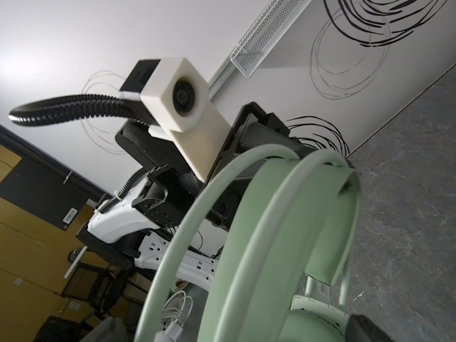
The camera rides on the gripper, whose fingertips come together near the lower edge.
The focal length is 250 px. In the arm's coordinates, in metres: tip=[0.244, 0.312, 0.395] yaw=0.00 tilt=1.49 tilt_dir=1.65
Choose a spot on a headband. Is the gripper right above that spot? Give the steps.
Headband: at (256, 235)
Spot straight below the gripper: (232, 328)
Offset right in the picture: about 0.032 m
Offset up in the picture: about 0.009 m
Picture right, in the arm's axes = (cos(yaw), sin(yaw)) = (cos(0.00), sin(0.00)) = (1.000, 0.000)
Picture up, in the arm's axes = (-sin(yaw), cos(yaw)) = (0.000, 1.000)
Move = offset right * picture right + offset up * picture up = 0.032 * (1.000, 0.000) + 0.009 * (0.000, 1.000) = (0.032, 0.009) m
Target = tip + move = (0.244, 0.312) + (0.032, 0.009) = (0.276, 0.321) m
Length of the move = sqrt(0.032^2 + 0.009^2) = 0.033 m
Lined up (within 0.02 m)? 0.033 >= 0.02, so no
